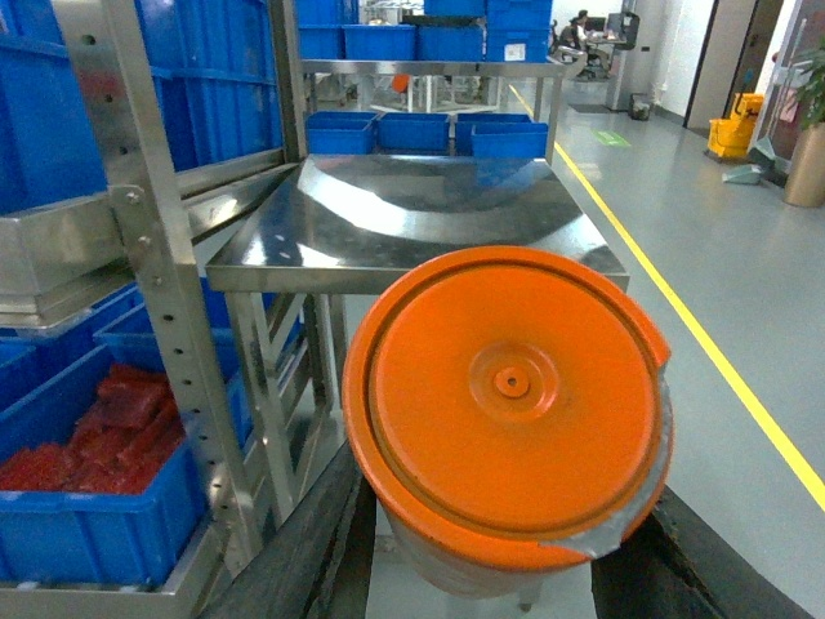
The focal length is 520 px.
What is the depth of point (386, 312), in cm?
6.9
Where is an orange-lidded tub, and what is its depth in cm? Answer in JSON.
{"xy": [508, 415], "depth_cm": 6.6}
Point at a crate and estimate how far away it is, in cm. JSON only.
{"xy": [58, 535], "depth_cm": 69.7}
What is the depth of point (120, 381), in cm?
105.9
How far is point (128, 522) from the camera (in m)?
0.68
